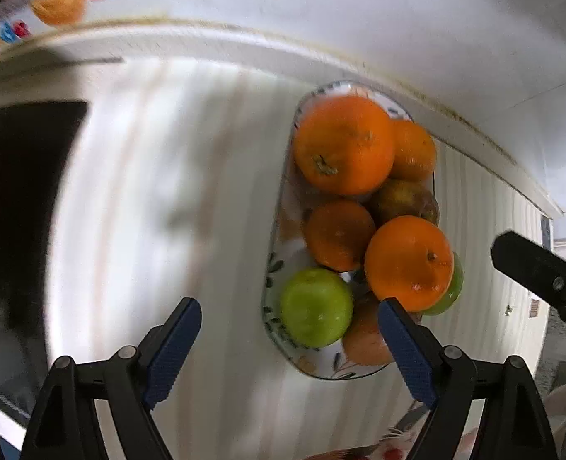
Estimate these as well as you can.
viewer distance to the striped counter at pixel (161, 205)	19 cm.
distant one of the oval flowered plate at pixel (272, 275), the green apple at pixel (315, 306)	The oval flowered plate.
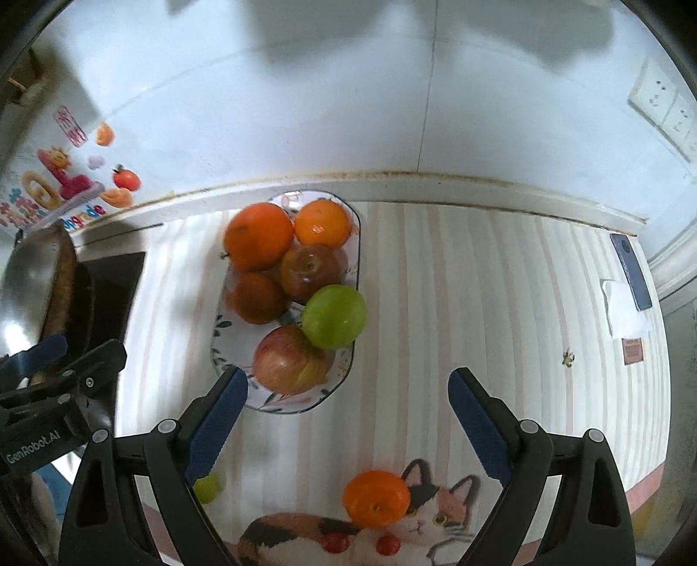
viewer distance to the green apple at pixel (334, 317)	23 cm.
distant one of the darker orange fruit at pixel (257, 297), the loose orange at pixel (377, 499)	The darker orange fruit.
